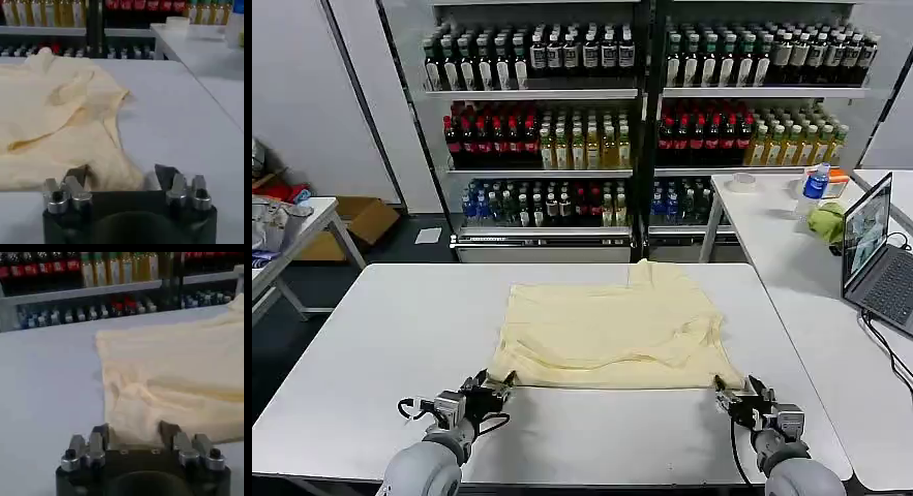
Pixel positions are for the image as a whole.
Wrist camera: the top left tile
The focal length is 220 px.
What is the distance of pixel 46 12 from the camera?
115.1 cm

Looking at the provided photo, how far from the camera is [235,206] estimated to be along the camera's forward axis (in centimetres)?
20.0

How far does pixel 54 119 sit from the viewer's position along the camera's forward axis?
30.7 centimetres

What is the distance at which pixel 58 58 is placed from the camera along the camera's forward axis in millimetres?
521

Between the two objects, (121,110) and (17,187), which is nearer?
(17,187)

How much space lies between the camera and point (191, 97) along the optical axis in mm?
388

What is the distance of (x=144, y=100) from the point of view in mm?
371

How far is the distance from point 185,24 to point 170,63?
1.590 ft

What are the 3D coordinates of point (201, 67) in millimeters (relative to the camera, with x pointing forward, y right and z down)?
(536, 193, -132)

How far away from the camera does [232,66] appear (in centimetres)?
55.8

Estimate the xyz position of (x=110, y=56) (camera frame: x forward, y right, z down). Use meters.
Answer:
(1.277, -0.068, -0.377)

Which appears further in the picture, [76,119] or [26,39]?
[26,39]

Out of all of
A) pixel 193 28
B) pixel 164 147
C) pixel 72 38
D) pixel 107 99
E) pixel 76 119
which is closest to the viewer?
pixel 164 147

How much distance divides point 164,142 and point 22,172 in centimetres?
16.6

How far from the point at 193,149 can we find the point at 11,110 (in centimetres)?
26.1

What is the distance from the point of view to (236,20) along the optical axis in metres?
0.738

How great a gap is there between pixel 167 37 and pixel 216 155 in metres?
0.652

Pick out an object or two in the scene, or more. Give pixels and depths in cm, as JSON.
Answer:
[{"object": "T-shirt", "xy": [2, 113], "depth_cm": 31.5}]
